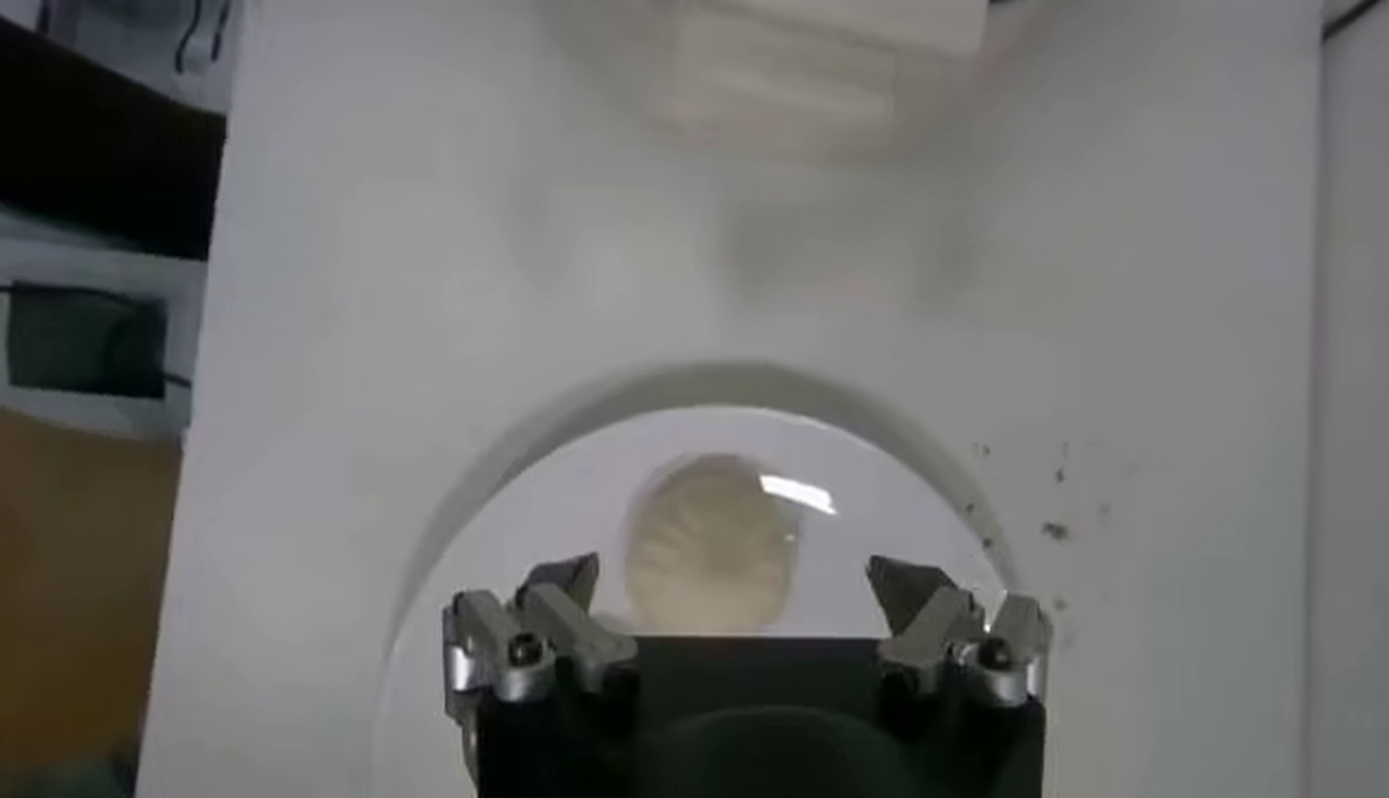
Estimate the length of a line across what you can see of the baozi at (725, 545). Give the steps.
Actual size ≈ 8.0 cm
Opposite edges: (630, 545), (793, 545)
Apparent size = 793 - 630 = 163 px
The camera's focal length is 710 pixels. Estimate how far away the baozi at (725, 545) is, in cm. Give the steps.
Distance from the camera = focal length × actual size / apparent size = 710 × 8.0 / 163 = 34.8 cm
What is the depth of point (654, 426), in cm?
33.2
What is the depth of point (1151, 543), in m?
0.382
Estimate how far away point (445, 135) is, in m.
0.355
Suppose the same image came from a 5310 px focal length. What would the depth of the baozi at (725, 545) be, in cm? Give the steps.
Distance from the camera = focal length × actual size / apparent size = 5310 × 8.0 / 163 = 260.6 cm
